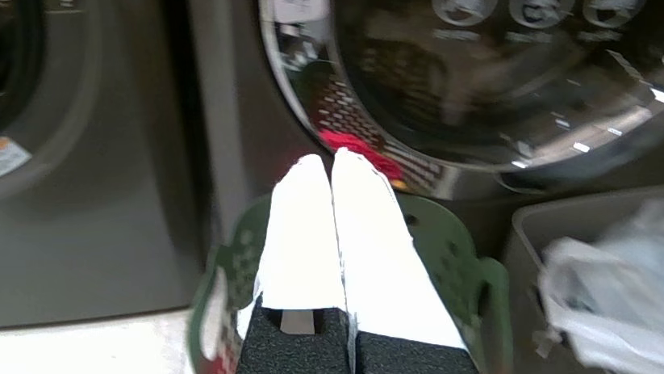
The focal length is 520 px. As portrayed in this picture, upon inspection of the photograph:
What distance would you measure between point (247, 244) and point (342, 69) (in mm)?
246

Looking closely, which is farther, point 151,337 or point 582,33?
point 151,337

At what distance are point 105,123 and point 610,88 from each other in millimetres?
591

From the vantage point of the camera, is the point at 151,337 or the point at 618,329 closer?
the point at 618,329

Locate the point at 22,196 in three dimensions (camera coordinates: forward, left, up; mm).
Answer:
(657, 406, -13)

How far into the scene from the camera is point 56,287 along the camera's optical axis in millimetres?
789

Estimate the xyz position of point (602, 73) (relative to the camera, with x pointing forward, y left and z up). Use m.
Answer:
(0.615, -0.300, 0.126)

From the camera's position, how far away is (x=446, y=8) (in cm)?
53.5

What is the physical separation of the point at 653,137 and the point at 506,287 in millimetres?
288

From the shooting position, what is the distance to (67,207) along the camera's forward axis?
2.251ft

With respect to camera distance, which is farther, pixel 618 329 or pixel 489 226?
pixel 489 226

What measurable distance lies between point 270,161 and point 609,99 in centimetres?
40.5

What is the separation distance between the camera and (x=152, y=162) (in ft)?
2.18

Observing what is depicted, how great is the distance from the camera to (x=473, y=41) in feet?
1.85

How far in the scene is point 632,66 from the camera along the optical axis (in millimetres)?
615

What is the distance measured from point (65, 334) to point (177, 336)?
192mm

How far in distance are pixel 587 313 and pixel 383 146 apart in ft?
0.94

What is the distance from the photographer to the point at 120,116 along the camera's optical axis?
0.61 meters

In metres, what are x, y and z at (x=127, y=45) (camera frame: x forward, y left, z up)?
(0.556, 0.223, 0.154)

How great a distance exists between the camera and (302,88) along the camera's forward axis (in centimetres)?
57.6

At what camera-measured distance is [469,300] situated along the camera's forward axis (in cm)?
61.8
